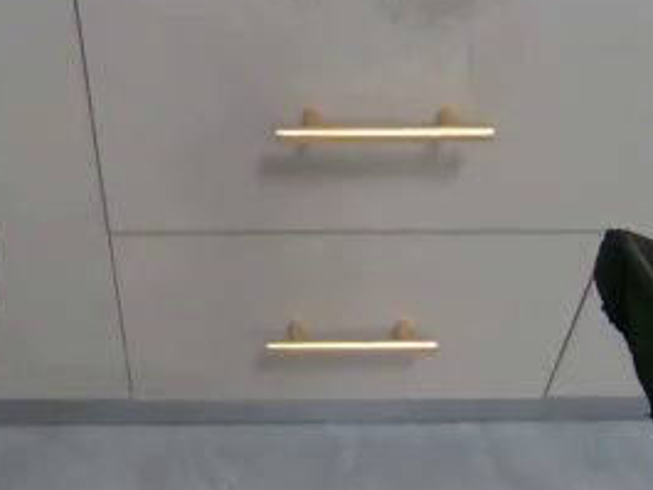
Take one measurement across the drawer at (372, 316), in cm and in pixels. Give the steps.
Real size ≈ 40.6 cm
Endpoints: (124, 316), (572, 316)
Size in the image = 572 − 124 = 448 px
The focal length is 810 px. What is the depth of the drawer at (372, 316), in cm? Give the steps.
Depth = focal length × real size ÷ size in the image = 810 × 40.6 ÷ 448 = 73.4 cm
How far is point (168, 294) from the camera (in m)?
0.696
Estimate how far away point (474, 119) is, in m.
0.581
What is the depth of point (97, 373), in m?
0.774
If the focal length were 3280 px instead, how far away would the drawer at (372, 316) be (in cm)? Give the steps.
Depth = focal length × real size ÷ size in the image = 3280 × 40.6 ÷ 448 = 297.2 cm
